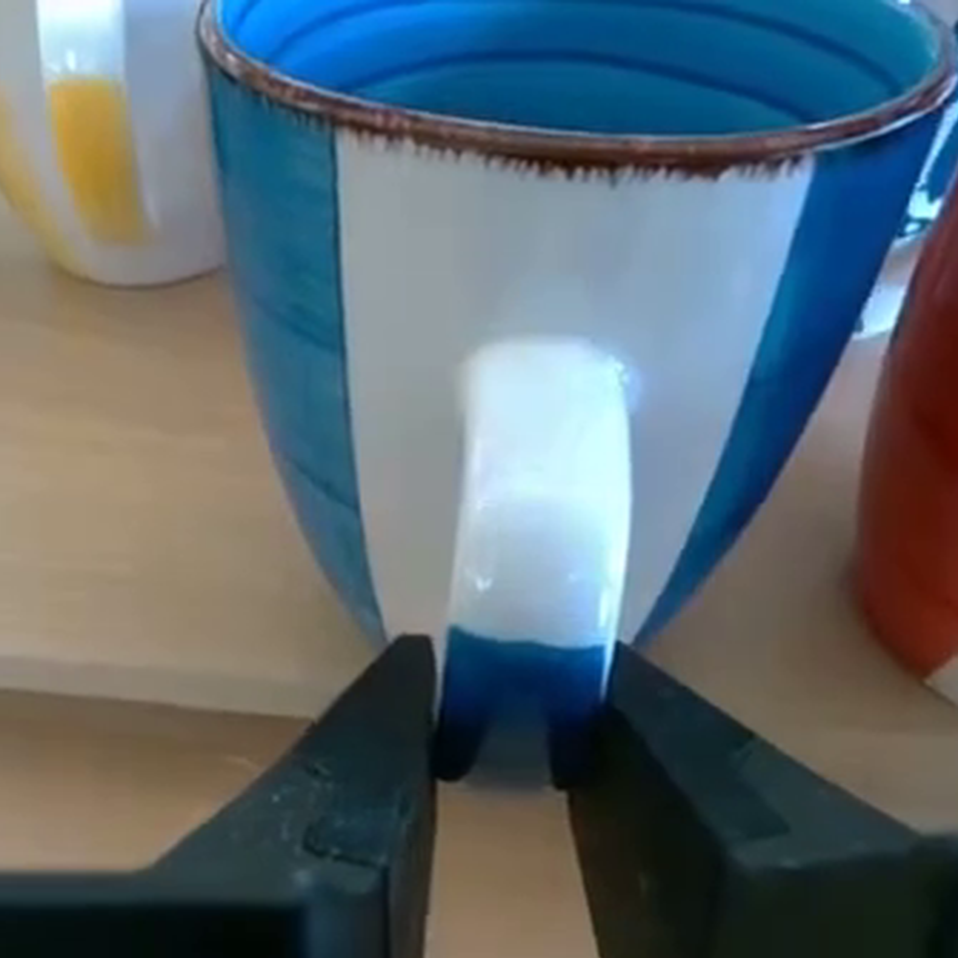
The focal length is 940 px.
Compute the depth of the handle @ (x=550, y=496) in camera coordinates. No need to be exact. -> Approximately 3 in.
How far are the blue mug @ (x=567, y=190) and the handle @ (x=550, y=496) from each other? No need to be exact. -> Approximately 1 in.
